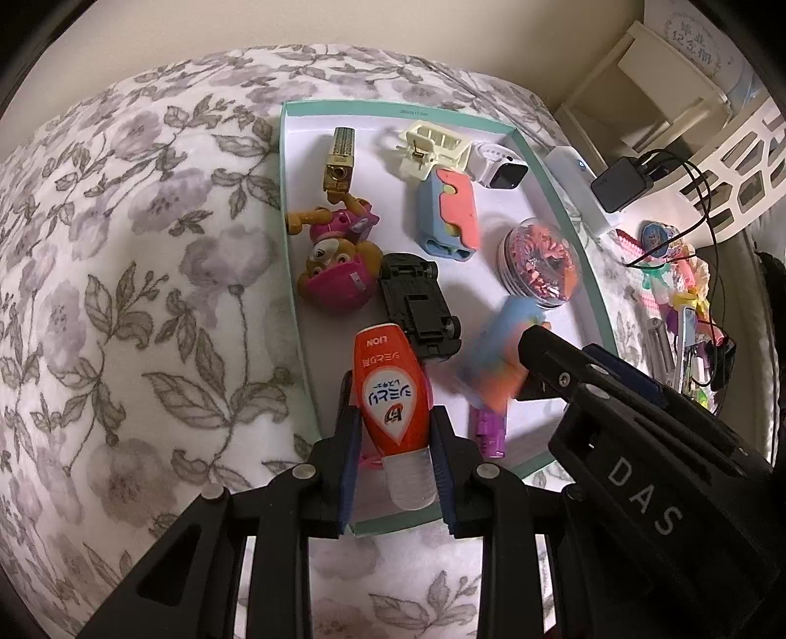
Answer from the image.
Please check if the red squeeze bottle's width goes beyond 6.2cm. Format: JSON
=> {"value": false}
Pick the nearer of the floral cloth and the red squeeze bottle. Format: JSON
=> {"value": "red squeeze bottle"}
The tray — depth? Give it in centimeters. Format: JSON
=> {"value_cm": 19.9}
